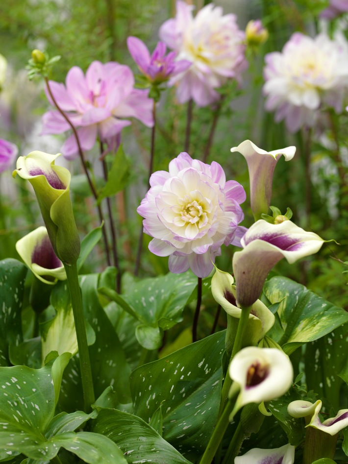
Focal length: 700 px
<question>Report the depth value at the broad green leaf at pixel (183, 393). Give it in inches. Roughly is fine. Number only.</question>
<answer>24</answer>
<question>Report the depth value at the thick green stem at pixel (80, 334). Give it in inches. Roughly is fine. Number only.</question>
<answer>23</answer>
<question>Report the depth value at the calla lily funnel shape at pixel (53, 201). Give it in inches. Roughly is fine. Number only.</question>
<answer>21</answer>
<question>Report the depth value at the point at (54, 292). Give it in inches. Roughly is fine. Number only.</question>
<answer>28</answer>
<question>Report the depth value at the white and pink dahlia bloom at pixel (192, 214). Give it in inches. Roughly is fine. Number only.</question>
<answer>23</answer>
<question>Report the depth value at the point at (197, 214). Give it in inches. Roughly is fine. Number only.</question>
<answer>23</answer>
